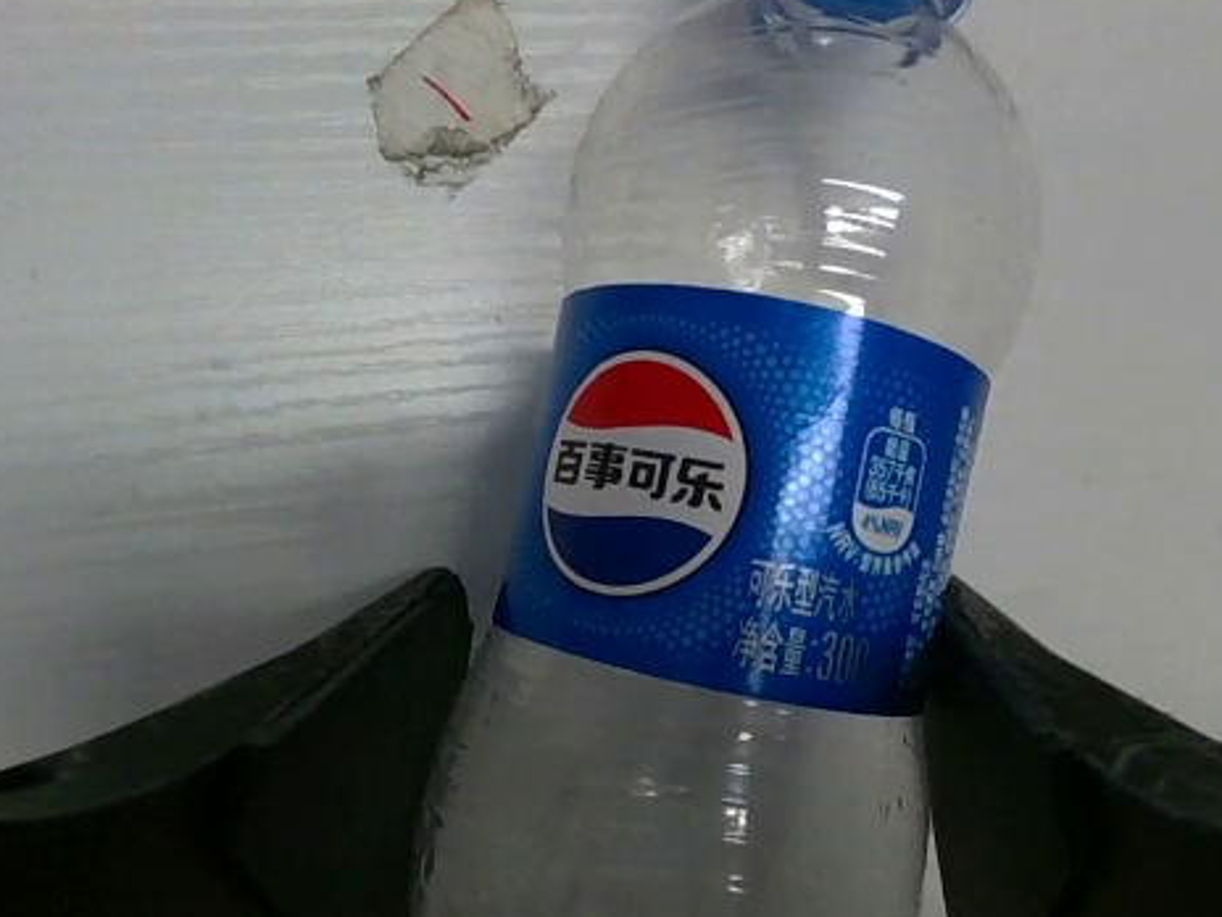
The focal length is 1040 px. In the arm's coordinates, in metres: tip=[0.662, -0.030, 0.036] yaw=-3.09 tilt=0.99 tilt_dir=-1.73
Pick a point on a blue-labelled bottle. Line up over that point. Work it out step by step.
Blue-labelled bottle: at (675, 857)
Spot straight below the gripper: (685, 595)
Gap right in the picture: about -0.012 m
Gap up in the picture: about -0.025 m
Picture right, in the arm's axes = (cos(yaw), sin(yaw)) = (cos(-3.09), sin(-3.09)) = (-0.999, -0.052)
Picture up, in the arm's axes = (-sin(yaw), cos(yaw)) = (0.052, -0.999)
Move = gap right * picture right + gap up * picture up = -0.012 * (-0.999, -0.052) + (-0.025) * (0.052, -0.999) = (0.011, 0.026) m
Target = tip + move = (0.662, -0.030) + (0.011, 0.026) = (0.673, -0.004) m
Length of the move = sqrt(0.011^2 + 0.026^2) = 0.028 m
Lined up already (within 0.02 m)? 0.028 >= 0.02, so no
